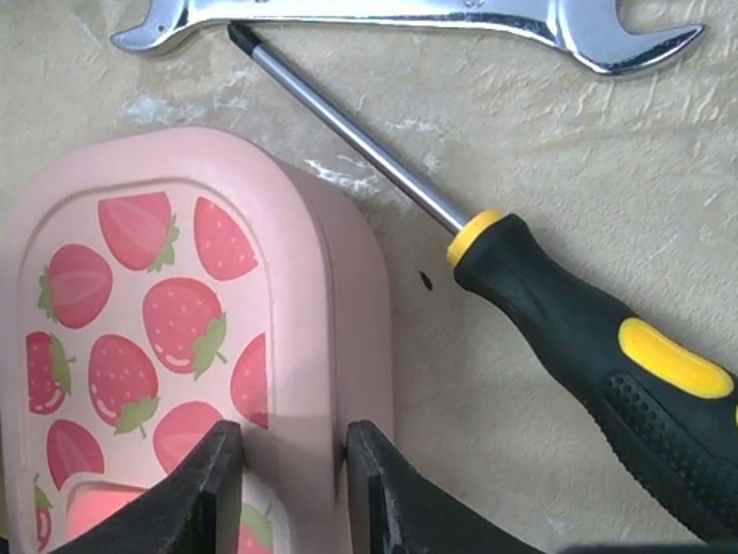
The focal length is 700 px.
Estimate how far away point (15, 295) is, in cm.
18.2
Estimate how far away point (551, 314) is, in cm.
15.1
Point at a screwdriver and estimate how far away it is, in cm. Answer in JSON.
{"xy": [713, 450], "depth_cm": 13.1}
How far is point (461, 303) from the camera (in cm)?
18.0
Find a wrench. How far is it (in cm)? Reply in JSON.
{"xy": [548, 5], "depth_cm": 16.3}
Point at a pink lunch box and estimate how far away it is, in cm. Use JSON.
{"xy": [194, 298], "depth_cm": 15.6}
